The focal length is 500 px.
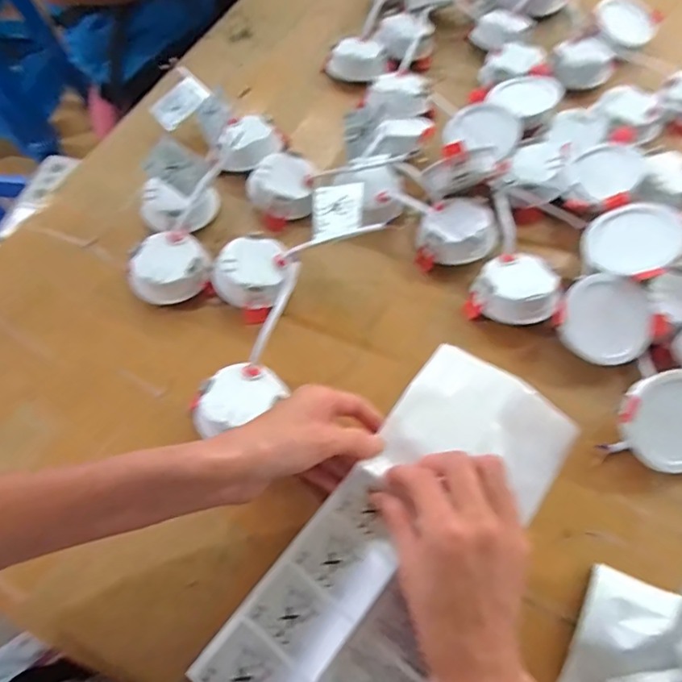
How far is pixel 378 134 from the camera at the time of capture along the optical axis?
1.543ft

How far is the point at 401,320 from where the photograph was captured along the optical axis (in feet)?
1.486

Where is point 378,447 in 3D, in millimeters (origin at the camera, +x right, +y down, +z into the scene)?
(27, 77, 364)

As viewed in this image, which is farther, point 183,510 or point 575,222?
point 575,222

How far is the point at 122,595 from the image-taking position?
352 millimetres

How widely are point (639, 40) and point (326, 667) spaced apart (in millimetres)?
725

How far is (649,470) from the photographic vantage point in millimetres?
379

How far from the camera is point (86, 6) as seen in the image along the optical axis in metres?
0.899

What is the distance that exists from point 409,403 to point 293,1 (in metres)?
0.614

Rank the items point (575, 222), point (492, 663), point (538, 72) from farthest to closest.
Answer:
point (538, 72), point (575, 222), point (492, 663)

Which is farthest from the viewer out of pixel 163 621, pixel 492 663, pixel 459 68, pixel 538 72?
pixel 459 68

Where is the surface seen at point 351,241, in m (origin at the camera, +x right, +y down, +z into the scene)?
(0.010, -0.096, 0.486)

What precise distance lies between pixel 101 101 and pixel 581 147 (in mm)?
928

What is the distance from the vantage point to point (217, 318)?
457 millimetres

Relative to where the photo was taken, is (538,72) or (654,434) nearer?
(654,434)

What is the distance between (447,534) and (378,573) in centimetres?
8.0

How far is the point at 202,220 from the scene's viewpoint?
0.500 metres

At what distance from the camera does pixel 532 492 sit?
1.213ft

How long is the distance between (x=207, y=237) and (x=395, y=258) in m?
0.190

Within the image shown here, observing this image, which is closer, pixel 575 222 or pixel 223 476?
pixel 223 476

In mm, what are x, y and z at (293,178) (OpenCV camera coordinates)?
(-47, -161, 500)

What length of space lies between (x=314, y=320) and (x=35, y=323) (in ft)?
0.853

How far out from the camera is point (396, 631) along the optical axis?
1.058 feet
